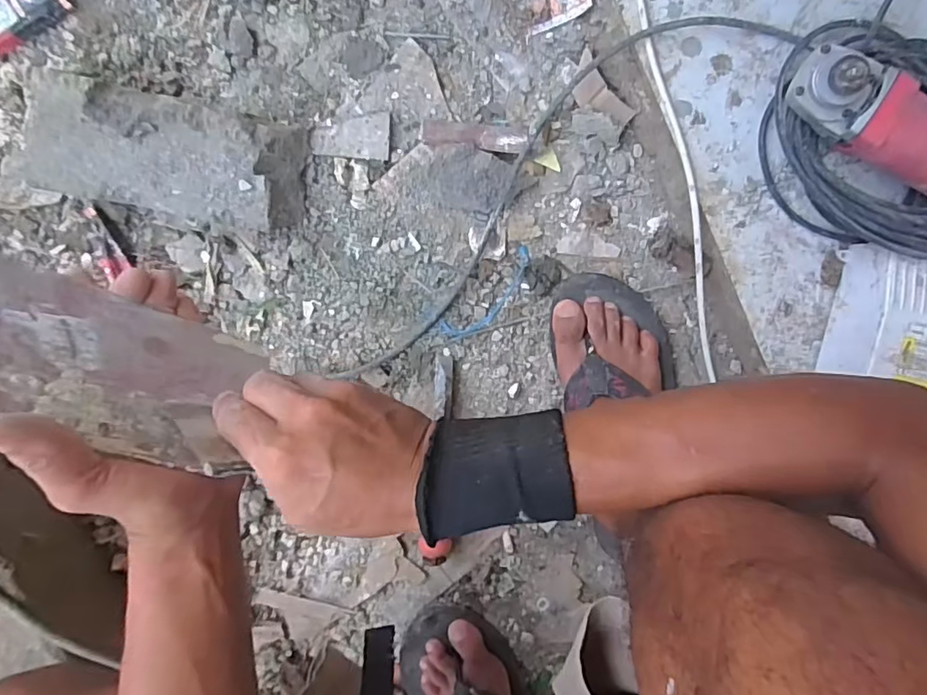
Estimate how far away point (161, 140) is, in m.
0.462
